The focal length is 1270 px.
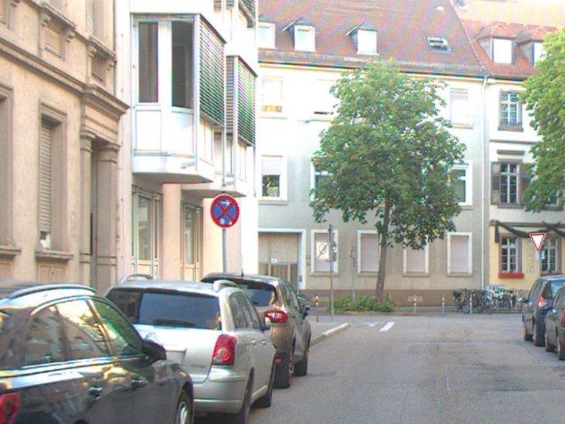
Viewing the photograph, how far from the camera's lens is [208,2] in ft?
86.6

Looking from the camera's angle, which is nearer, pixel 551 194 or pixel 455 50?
pixel 551 194

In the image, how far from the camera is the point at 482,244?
67752 millimetres

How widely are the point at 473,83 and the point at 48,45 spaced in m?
50.4

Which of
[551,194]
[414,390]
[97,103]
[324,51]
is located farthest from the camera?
[324,51]

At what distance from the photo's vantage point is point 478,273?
67.7 metres

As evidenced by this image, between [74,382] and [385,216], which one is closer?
[74,382]

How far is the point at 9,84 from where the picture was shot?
18.0 m

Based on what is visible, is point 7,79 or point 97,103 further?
point 97,103

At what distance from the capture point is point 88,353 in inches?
325

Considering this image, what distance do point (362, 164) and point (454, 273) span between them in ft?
38.9

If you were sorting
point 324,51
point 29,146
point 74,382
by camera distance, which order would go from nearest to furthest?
point 74,382 → point 29,146 → point 324,51

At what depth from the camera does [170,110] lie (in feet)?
82.2

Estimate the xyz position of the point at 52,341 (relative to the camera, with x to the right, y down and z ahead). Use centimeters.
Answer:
(-128, 70, 736)

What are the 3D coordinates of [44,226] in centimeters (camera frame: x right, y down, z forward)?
(-349, 22, 1948)

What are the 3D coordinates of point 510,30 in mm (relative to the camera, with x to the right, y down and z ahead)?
(13096, -10002, 72608)

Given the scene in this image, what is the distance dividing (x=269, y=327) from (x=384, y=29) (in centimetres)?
5593

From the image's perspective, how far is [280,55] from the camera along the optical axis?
2590 inches

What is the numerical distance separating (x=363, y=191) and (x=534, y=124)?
12.2 meters

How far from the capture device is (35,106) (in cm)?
1909

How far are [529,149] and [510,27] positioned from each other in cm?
806

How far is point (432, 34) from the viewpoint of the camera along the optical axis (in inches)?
2779

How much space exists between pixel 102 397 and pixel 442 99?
2408 inches
